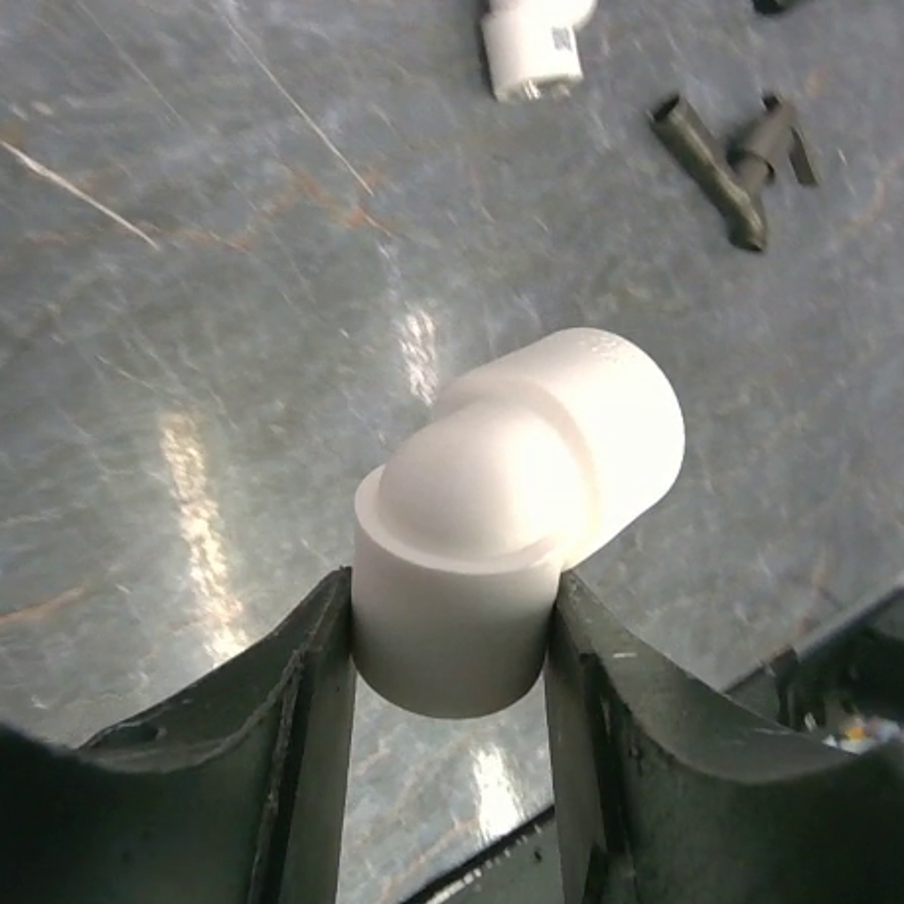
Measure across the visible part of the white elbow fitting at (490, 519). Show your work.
Real size ≈ 7.2 cm
Endpoints: (374, 687), (618, 337)
Apparent size = √((618 - 374)² + (687 - 337)²) = 427 px
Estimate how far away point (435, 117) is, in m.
0.321
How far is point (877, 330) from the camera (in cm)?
57.3
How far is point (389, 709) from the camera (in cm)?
33.5
